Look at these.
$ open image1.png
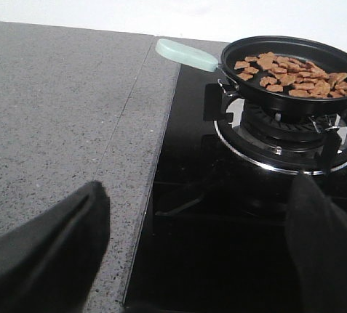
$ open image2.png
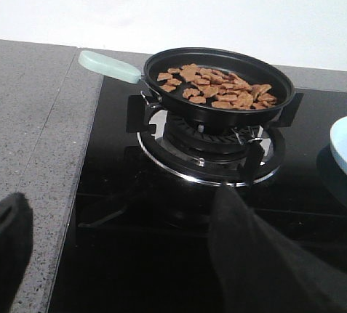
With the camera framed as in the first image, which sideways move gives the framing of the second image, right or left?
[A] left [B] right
[B] right
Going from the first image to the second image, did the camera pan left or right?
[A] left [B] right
[B] right
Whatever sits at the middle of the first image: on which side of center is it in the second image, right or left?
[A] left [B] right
[A] left
